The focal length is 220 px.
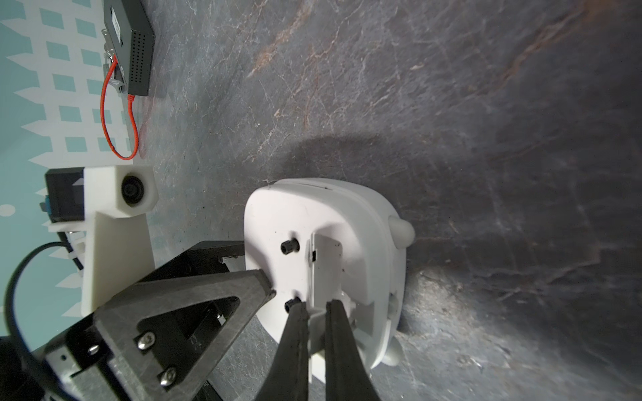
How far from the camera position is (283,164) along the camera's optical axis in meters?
0.17

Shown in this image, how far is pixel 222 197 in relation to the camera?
0.24 meters

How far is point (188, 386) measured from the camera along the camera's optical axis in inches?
4.74

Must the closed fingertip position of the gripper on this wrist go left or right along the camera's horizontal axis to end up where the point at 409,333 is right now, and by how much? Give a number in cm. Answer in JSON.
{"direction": "right", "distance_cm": 4.9}

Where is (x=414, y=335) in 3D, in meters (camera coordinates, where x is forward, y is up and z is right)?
(0.117, -0.069, 0.051)

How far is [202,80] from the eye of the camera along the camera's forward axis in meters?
0.23

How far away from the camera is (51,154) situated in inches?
18.12

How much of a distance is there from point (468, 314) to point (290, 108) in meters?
0.14

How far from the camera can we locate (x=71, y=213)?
0.14 m

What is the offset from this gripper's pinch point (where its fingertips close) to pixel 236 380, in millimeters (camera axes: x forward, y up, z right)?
(191, -171, -103)

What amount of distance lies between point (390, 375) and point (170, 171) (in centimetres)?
36.5

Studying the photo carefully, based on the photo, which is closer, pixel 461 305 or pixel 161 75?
pixel 461 305

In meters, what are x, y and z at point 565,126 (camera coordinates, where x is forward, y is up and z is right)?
(0.073, 0.020, 0.081)

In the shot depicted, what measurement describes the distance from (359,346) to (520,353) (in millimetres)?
63

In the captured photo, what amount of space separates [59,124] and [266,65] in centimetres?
58.8

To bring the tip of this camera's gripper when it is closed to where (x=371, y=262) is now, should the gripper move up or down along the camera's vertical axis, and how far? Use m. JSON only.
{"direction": "up", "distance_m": 0.026}

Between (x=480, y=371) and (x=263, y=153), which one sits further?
(x=263, y=153)

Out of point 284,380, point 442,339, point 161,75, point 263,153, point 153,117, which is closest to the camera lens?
point 284,380

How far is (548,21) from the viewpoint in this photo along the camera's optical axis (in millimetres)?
72

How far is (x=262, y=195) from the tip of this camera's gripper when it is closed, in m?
0.06

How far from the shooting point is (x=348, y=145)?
5.03 inches

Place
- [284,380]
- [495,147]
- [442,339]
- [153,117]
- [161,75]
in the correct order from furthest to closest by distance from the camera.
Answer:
[153,117]
[161,75]
[442,339]
[495,147]
[284,380]

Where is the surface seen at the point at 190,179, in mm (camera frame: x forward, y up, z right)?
(294, 18, -164)

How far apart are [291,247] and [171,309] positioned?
7.4 cm

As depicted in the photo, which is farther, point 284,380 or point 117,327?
point 117,327

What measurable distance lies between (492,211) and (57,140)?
72.5 centimetres

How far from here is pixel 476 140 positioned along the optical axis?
88 mm
